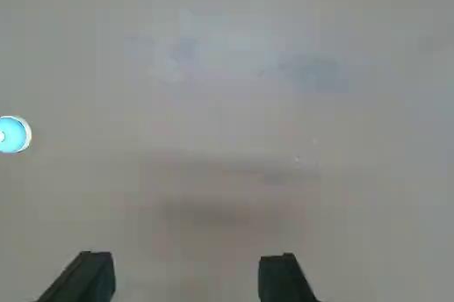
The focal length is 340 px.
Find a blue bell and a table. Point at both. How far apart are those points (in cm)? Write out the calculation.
Blue bell: at (8, 135), depth ≈ 55.1 cm
Table: at (278, 69), depth ≈ 55.9 cm
Gap across the image ≈ 45.6 cm
Depth gap = 55.9 - 55.1 = 0.8 cm
Distance = √(gap across the image² + depth gap²) = √(45.6² + 0.8²) = 45.6 cm
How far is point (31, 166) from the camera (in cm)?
59.2
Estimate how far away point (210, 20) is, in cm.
54.7
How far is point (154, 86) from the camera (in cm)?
56.6
